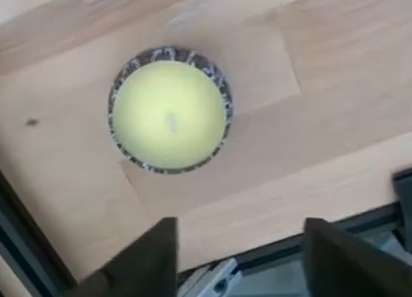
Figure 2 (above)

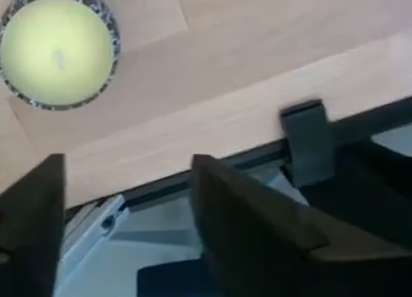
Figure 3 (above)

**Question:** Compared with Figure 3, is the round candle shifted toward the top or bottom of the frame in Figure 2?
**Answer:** bottom

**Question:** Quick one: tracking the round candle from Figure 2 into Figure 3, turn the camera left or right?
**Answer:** left

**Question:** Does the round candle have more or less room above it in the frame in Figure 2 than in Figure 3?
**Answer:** more

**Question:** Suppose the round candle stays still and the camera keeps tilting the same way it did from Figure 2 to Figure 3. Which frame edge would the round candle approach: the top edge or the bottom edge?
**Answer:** the top edge

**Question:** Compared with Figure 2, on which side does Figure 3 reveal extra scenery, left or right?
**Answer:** right

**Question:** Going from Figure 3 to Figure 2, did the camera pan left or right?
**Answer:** left

